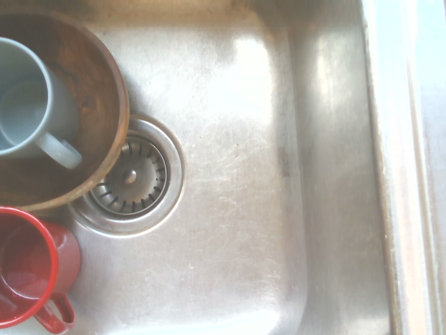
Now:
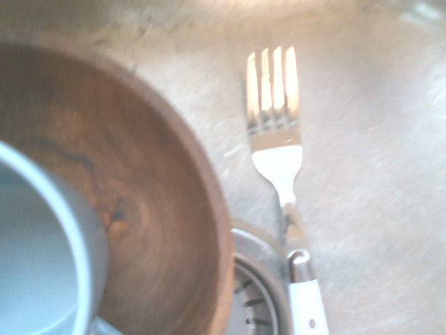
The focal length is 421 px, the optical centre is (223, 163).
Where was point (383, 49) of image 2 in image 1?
[246, 26]
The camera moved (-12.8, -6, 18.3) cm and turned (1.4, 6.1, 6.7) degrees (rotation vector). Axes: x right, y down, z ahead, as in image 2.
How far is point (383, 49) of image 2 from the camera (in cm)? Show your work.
Same point in image 1: (246, 26)
Lens distortion: small
Corrected for the turn = (246, 26) rotated by (-1.4, -6.1, -6.7) degrees = (186, 38)
Disparity in x = 186 - 383 = -197 px
Pixels from centre = 186 - 223 = -37 px
Depth = (focal length × move right - pixels from centre × move ahead) / disparity = (421 × (-12.8) - (-37) × 18.3) / (-197) = (-5388.8 - (-677.1)) / (-197) = -4711.7 / (-197) = 23.9 cm
